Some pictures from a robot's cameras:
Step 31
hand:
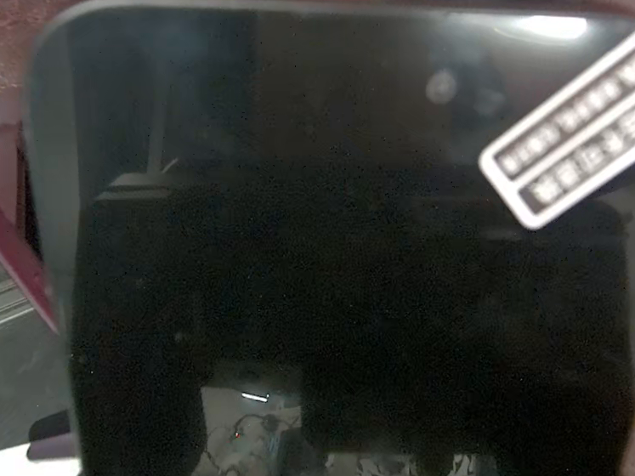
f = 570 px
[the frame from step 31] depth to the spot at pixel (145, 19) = 2 in.
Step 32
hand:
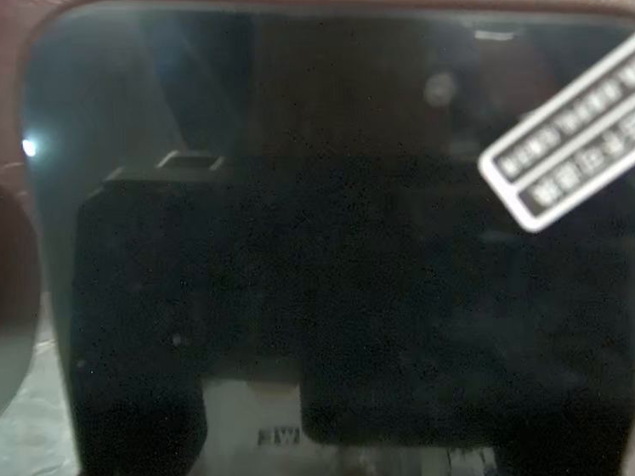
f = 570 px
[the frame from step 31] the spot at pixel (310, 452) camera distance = 3 in.
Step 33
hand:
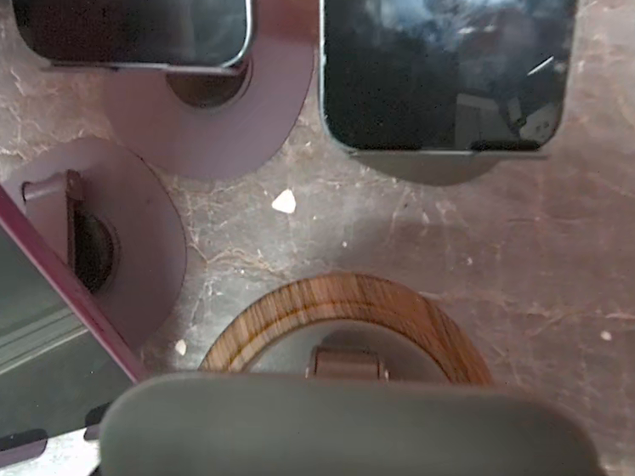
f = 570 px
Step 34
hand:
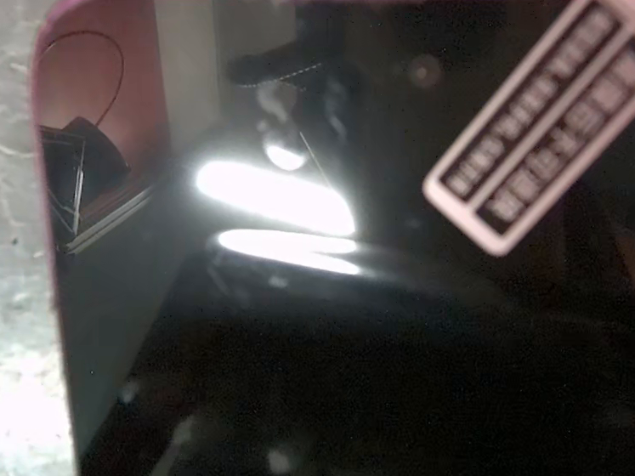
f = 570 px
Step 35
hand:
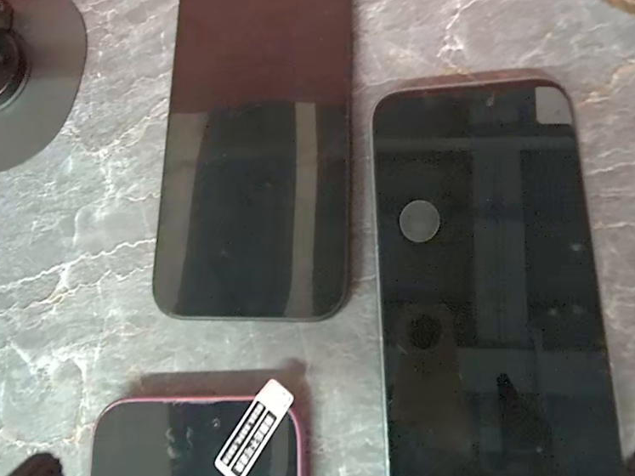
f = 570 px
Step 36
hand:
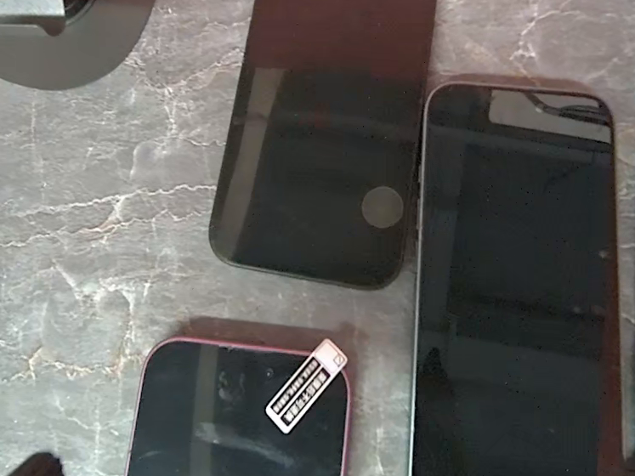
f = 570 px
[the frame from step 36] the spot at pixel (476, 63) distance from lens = 9 in.
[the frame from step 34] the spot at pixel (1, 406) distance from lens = 4 in.
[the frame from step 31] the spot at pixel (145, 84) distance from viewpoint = 2 in.
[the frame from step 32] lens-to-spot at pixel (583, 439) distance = 3 in.
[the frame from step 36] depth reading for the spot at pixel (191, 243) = 9 in.
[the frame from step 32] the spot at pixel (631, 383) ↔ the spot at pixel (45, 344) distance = 7 in.
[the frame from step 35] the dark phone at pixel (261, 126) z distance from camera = 8 in.
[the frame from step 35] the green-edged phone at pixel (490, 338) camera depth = 7 in.
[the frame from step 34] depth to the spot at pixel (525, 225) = 2 in.
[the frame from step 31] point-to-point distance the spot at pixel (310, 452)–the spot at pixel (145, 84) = 2 in.
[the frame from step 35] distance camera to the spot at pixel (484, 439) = 7 in.
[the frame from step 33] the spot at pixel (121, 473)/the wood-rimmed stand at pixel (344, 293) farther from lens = The wood-rimmed stand at pixel (344, 293).
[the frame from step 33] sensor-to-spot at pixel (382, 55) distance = 6 in.
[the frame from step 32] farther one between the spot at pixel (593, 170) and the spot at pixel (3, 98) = The spot at pixel (3, 98).
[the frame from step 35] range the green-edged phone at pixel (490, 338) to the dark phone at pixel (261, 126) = 4 in.
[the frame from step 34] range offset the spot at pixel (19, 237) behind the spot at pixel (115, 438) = 1 in.
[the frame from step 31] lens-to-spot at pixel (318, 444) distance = 3 in.
